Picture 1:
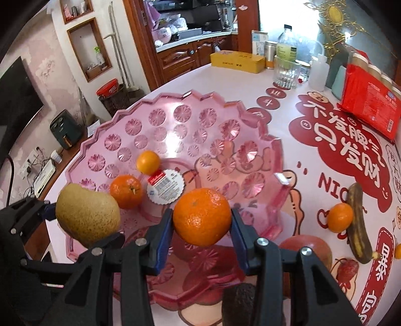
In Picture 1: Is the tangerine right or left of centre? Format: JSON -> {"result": "left"}
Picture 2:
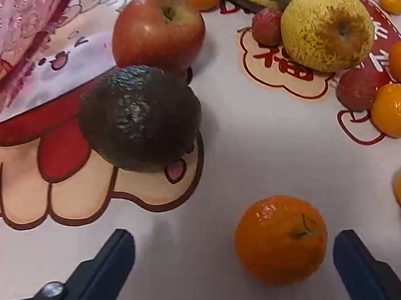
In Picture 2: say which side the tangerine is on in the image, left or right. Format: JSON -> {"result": "right"}
